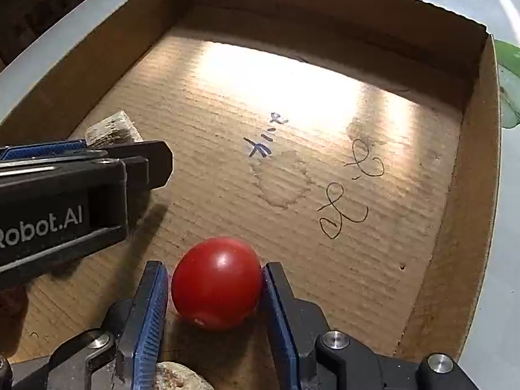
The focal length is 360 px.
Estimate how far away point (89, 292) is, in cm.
13.7
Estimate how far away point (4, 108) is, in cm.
19.8
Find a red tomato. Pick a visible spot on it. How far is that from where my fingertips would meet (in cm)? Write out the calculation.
Where the fingertips would meet: pixel (213, 276), depth ≈ 12.9 cm
Red tomato: pixel (217, 281), depth ≈ 10.2 cm
Ahead = object depth - fingertip depth = 10.2 - 12.9 = -2.7 cm
Right of the fingertips ≈ 0.1 cm
Down from the fingertips ≈ -0.6 cm
Distance = sqrt(ahead^2 + right^2 + down^2) = sqrt((-2.7)^2 + 0.1^2 + (-0.6)^2) = 2.8 cm
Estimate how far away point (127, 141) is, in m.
0.149
